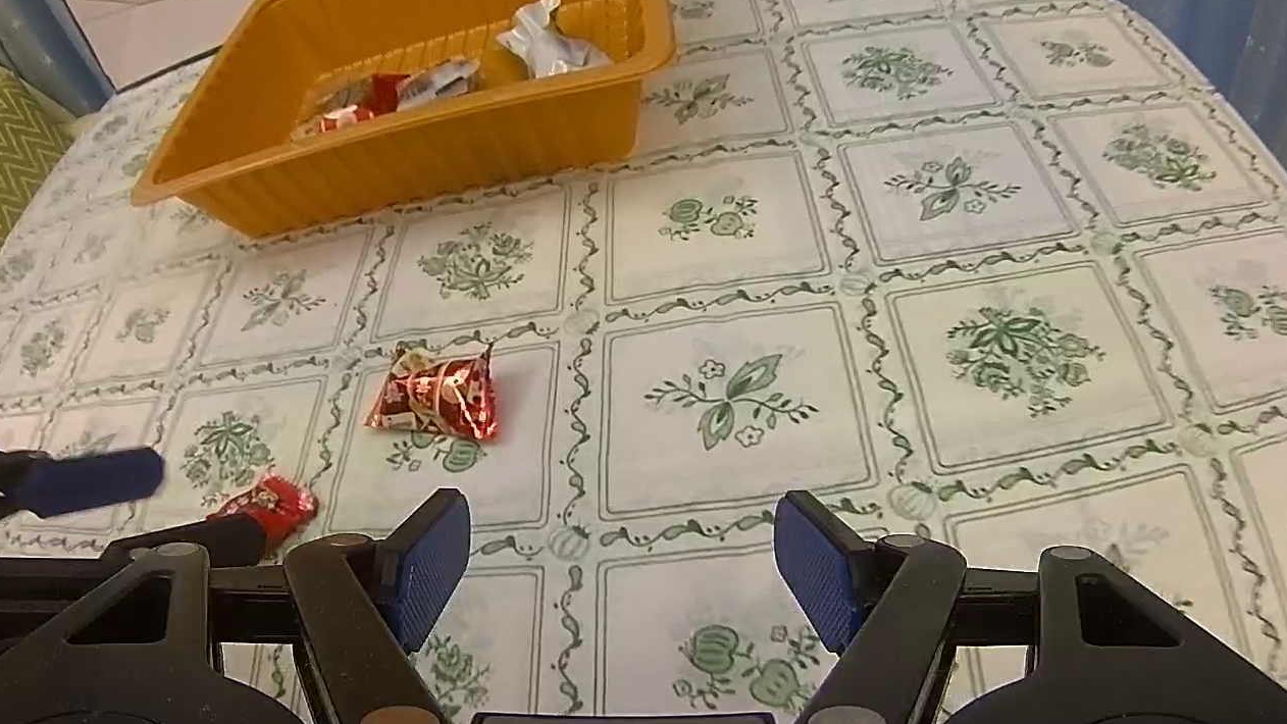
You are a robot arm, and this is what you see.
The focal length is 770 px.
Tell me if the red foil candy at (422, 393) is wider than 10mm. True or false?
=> True
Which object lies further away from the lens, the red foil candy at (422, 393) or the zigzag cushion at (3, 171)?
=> The zigzag cushion
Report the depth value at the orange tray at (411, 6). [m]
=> Around 0.440m
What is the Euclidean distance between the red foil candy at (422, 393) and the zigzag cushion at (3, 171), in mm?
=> Around 1221mm
